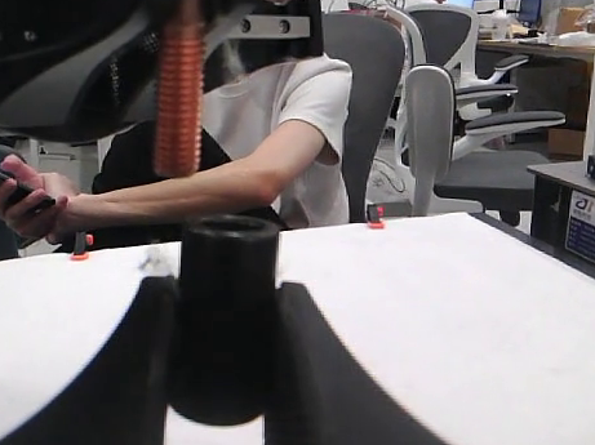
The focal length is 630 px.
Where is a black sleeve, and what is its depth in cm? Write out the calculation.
Location: (227, 265)
Edge pixels: (179, 315), (275, 324)
Apparent size = sqrt((275 - 179)^2 + (324 - 315)^2) = 96 px
Actual size ≈ 1.6 cm
Distance from the camera = focal length * actual size / apparent size = 630 * 1.6 / 96 = 10.5 cm
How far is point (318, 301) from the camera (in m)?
0.555
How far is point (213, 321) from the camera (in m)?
0.102
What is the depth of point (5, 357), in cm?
48.0
